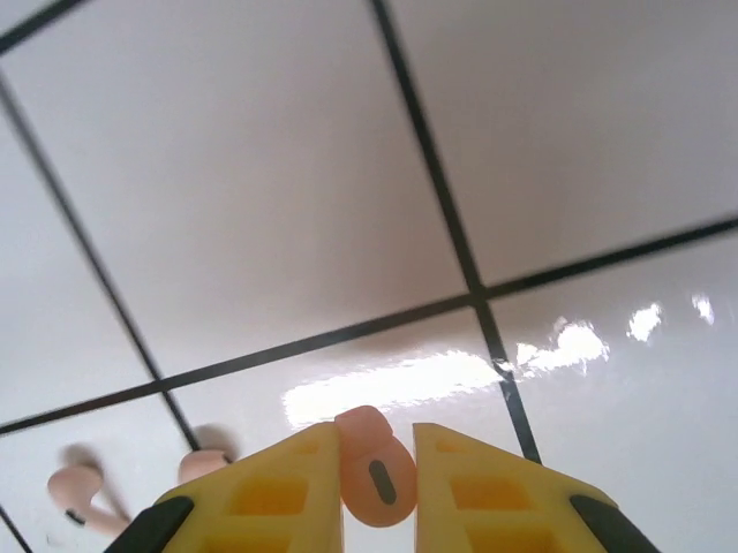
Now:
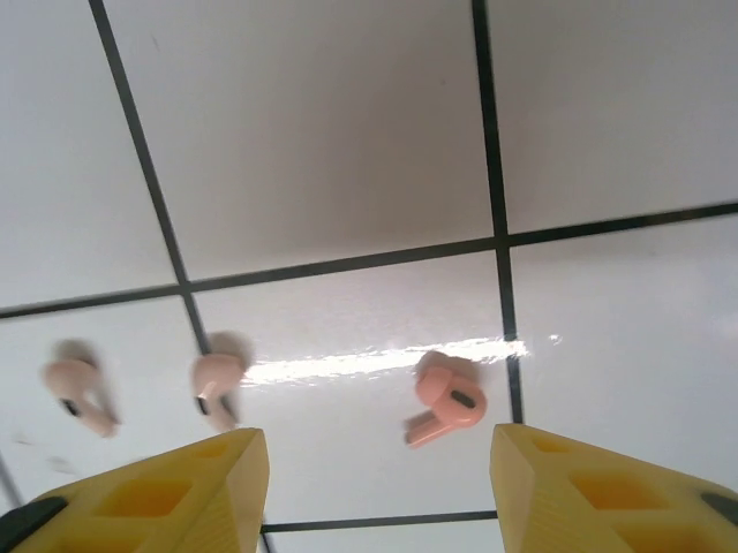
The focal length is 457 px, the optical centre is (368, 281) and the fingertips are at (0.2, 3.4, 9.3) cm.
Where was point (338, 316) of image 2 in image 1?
[316, 396]
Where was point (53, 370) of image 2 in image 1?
[57, 480]
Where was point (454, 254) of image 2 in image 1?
[427, 316]
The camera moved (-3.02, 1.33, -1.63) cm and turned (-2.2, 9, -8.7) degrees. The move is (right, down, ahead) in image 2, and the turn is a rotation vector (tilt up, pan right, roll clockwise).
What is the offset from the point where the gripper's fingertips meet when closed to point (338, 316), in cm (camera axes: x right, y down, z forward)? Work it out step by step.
Same point in image 1: (316, 396)
Lens distortion: small
Without the rotation = (316, 396) rotated by (2.2, -9, 8.7) degrees = (226, 366)
Disparity in x = 226 - 338 = -112 px
Pixels from centre = 226 - 368 = -142 px
Depth = (focal length * move right - pixels from centre * move ahead) / disparity = (457 * (-3.02) - (-142) * (-1.63)) / (-112) = (-1380.14 - 231.46) / (-112) = -1611.6 / (-112) = 14.4 cm
Right of the camera = (x - centre x) * depth / focal length = (338 - 368) * 14.4 / 457 = -0.9 cm
Down from the camera = (y - centre y) * depth / focal length = (316 - 281) * 14.4 / 457 = 1.1 cm
From the fingertips = (right, down, depth) - fingertips = (-0.9, 1.1, 14.4) - (0.2, 3.4, 9.3) = (-1.1, -2.3, 5.1) cm
Is that point where the fingertips would close? no
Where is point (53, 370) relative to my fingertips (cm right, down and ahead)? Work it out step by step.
Same point in image 1: (57, 480)
Lens distortion: small
Without the rotation = (57, 480) rotated by (2.2, -9, 8.7) degrees = (-86, 425)
Disparity in x = -86 - 53 = -139 px
Pixels from centre = -86 - 368 = -454 px
Depth = (focal length * move right - pixels from centre * move ahead) / disparity = (457 * (-3.02) - (-454) * (-1.63)) / (-139) = (-1380.14 - 740.02) / (-139) = -2120.16 / (-139) = 15.3 cm
Right of the camera: about -10.7 cm
Down from the camera: about 3.0 cm
From the fingertips = (right, down, depth) - fingertips = (-10.7, 3.0, 15.3) - (0.2, 3.4, 9.3) = (-10.9, -0.4, 6.0) cm
Is that point where the fingertips would close? no
